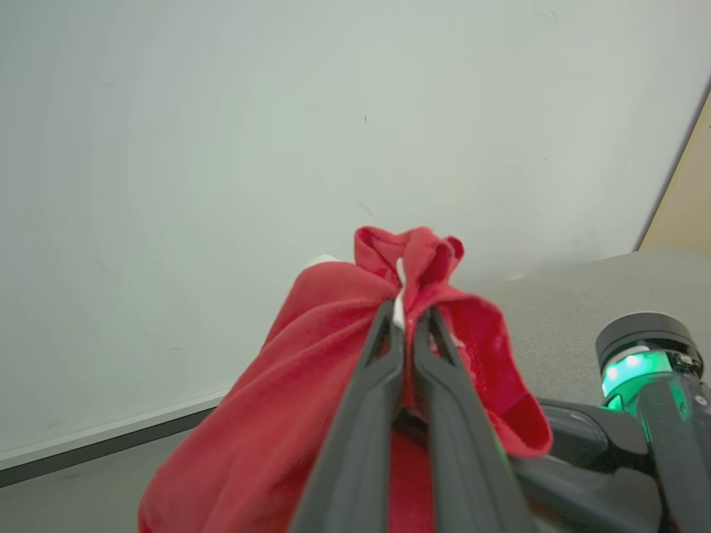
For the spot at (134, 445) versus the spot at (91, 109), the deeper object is the spot at (134, 445).
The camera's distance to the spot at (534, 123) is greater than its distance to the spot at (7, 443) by 25.8 centimeters.
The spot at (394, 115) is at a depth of 67.3 centimeters.
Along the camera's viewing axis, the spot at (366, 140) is 66.9 centimeters out.
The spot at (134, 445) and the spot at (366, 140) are 70.2 centimeters apart.
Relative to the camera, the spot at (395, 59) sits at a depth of 63.4 centimeters.
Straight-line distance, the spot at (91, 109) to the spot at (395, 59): 45.5 centimeters.
